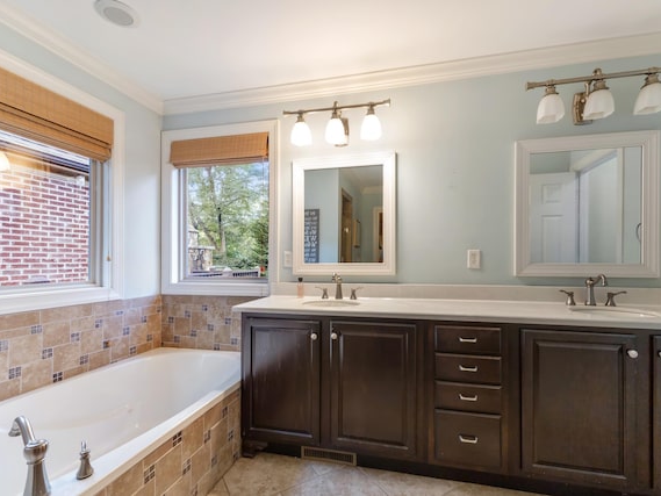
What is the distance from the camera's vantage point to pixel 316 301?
2247 millimetres

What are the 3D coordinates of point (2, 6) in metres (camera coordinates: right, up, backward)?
(-1.56, 1.15, -1.63)

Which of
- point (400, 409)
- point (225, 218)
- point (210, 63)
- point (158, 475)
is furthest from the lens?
point (225, 218)

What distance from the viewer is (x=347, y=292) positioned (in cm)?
234

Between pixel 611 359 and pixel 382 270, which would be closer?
pixel 611 359

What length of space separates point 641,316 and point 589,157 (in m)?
0.93

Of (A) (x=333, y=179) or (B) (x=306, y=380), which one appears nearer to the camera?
(B) (x=306, y=380)

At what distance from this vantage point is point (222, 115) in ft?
8.58

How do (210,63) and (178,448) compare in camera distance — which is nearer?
(178,448)

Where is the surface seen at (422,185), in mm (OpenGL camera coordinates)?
(606, 414, -2237)

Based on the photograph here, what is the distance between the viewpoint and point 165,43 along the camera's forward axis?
1.95 meters

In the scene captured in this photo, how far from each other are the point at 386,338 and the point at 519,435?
75 cm

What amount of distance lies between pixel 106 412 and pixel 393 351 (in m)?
1.75

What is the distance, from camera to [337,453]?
192 centimetres

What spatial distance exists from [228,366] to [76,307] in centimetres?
100

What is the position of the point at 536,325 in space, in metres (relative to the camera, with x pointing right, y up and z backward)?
(0.97, -0.37, -1.60)

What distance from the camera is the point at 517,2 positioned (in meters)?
1.63

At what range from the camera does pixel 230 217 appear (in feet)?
8.88

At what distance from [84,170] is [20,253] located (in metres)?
0.65

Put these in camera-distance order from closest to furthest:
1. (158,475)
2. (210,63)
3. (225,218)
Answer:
1. (158,475)
2. (210,63)
3. (225,218)

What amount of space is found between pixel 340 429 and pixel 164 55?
7.86ft

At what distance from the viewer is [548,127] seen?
2049mm

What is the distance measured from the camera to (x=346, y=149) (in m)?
2.37
